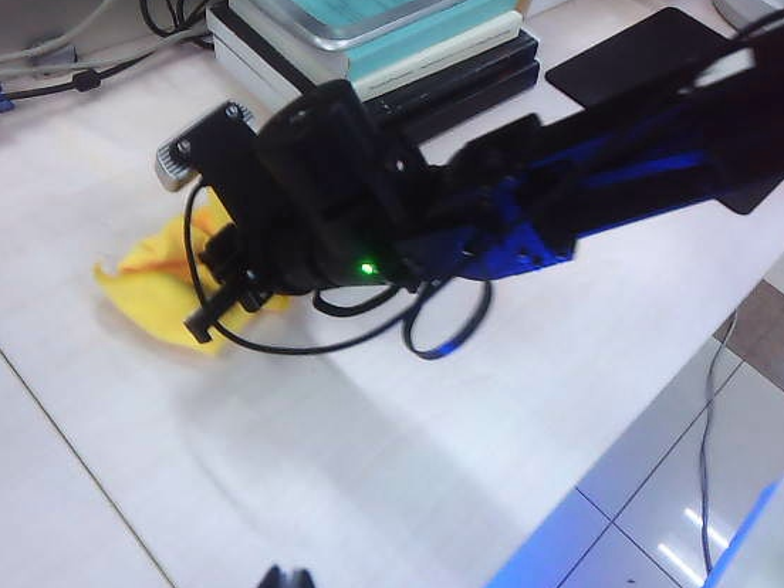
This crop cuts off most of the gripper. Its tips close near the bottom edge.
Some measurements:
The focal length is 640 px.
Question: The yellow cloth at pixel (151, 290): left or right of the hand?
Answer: Easy: left.

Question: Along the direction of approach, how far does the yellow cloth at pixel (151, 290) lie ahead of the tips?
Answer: Close to 13.9 inches.

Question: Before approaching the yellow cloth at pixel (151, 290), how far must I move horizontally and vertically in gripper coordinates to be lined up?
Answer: You'd move 5.5 inches left and 5.0 inches down.

